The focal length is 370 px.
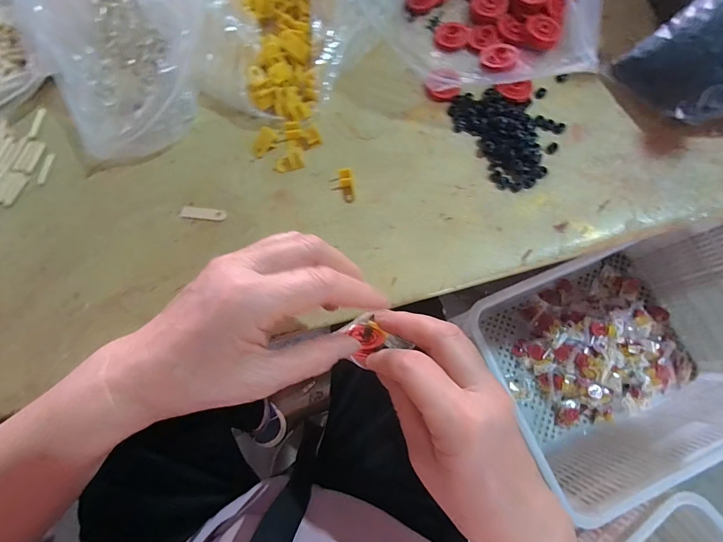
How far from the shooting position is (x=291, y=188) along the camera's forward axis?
0.325m

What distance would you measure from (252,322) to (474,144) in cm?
26.1

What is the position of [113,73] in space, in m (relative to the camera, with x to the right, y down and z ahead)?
(-0.238, -0.190, 0.354)

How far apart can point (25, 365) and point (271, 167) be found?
0.256 m

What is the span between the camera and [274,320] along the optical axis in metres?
0.178

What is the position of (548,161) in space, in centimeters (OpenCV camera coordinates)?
(16.5, -9.6, 32.4)

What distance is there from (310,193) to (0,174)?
0.914ft

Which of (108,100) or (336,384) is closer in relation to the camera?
(108,100)

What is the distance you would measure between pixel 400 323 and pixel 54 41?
37.9 cm

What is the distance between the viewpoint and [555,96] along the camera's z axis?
0.340 metres

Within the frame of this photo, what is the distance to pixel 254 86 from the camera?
32.1 cm

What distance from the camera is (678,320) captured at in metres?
0.980

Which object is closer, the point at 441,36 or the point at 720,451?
the point at 441,36

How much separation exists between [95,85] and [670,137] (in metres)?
0.526

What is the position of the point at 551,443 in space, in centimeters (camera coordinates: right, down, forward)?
(48.5, 44.3, 94.3)

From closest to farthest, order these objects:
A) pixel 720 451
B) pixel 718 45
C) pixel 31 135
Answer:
pixel 718 45 → pixel 31 135 → pixel 720 451

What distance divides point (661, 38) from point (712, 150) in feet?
0.345

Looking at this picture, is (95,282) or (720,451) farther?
(720,451)

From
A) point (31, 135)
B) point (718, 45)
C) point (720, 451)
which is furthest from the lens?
point (720, 451)

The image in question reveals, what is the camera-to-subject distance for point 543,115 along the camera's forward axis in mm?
333

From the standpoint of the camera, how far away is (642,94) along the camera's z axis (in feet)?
1.056

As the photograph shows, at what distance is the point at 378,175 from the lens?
328 mm

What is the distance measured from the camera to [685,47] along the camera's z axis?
0.957ft
